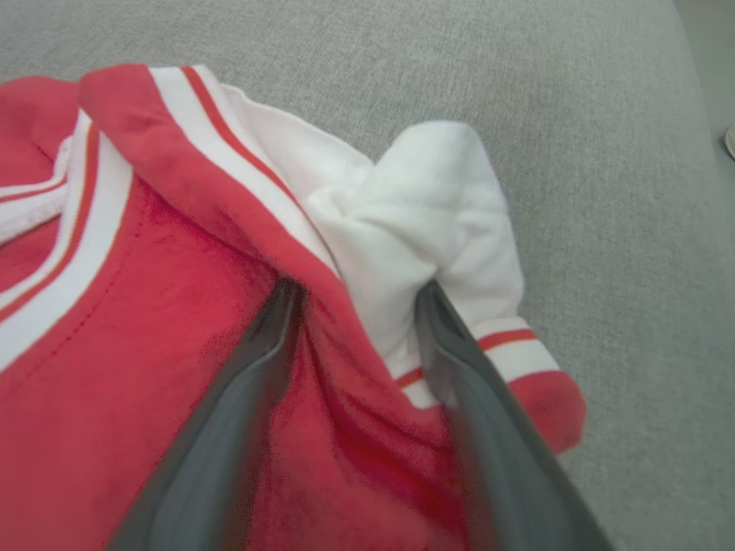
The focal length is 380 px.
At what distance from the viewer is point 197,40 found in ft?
0.750

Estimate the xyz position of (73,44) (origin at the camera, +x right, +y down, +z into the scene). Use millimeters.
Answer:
(-183, -145, 211)

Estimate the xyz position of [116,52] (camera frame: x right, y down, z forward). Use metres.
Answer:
(-0.153, -0.137, 0.211)

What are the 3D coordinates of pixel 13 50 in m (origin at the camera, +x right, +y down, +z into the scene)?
(-0.217, -0.138, 0.202)

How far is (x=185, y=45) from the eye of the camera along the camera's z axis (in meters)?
0.223

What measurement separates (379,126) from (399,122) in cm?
1.2

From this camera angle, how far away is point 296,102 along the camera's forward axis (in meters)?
0.209

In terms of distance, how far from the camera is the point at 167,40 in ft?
0.737

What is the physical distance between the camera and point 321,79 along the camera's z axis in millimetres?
222

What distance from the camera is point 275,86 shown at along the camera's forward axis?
0.700 feet

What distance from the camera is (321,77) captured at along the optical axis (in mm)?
223

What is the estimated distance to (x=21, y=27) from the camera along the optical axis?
8.50 inches

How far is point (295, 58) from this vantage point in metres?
0.231
